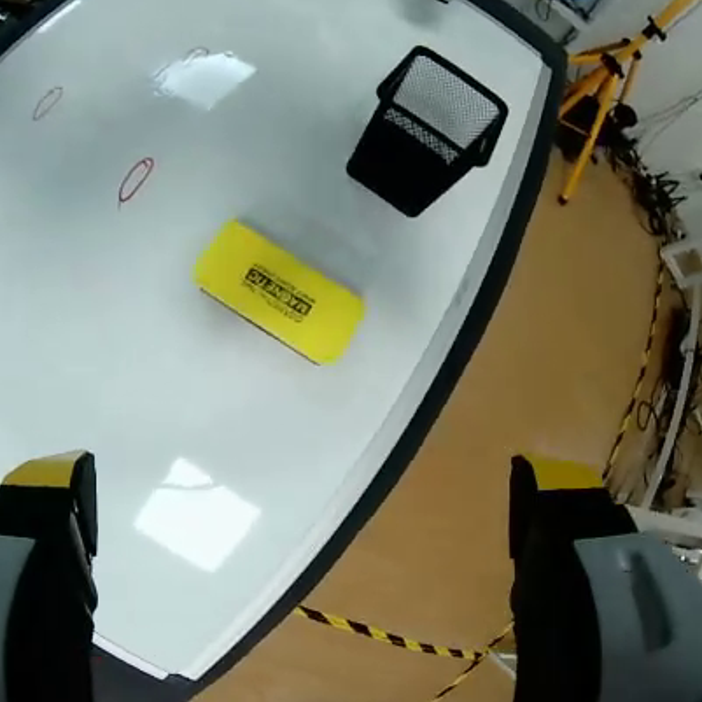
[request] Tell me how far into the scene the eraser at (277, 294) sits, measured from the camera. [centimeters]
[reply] 23.2 centimeters
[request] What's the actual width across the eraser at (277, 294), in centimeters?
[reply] 5.1 centimeters
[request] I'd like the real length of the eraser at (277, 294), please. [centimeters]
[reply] 11.1 centimeters
